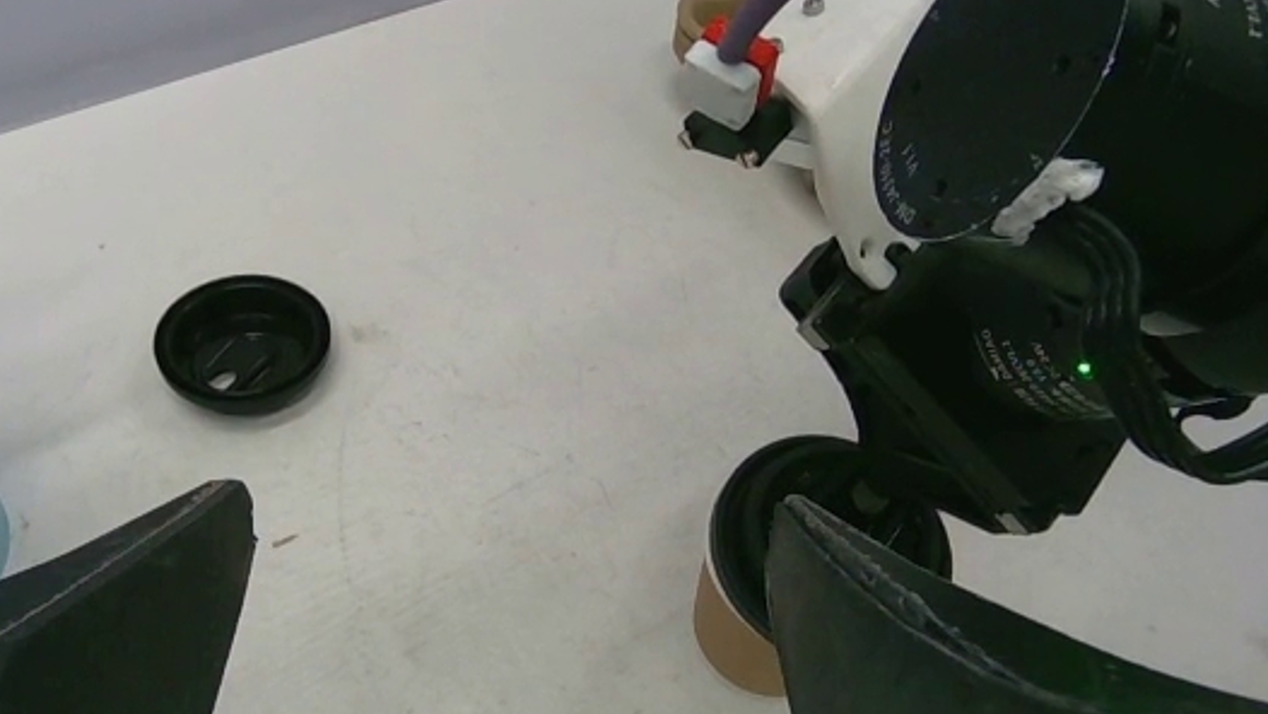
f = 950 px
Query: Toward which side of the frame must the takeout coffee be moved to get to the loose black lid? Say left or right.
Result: left
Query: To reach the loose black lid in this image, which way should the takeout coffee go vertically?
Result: up
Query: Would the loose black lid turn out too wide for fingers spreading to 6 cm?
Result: yes
